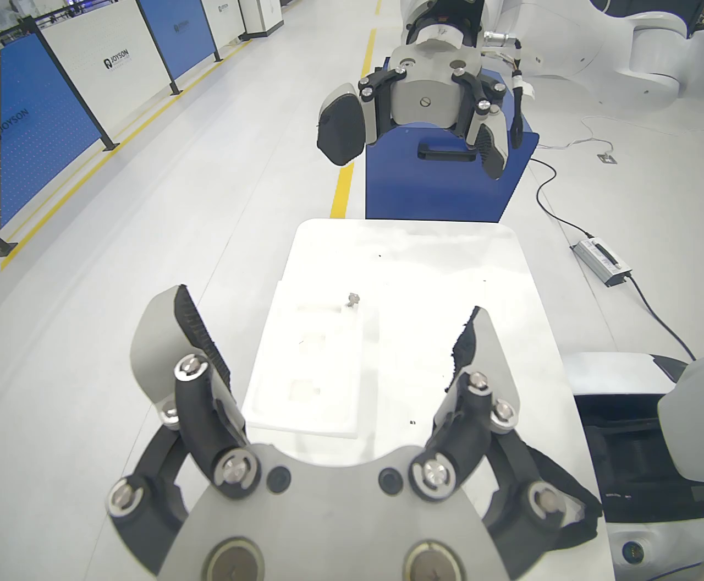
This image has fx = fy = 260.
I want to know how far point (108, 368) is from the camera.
1.19 m
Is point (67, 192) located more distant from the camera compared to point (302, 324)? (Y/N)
Y
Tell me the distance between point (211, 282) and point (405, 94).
1.47 m
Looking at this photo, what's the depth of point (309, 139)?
2.32 m
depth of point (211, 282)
1.46 m
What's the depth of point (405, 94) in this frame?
0.21 m
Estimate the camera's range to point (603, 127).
2.14 m
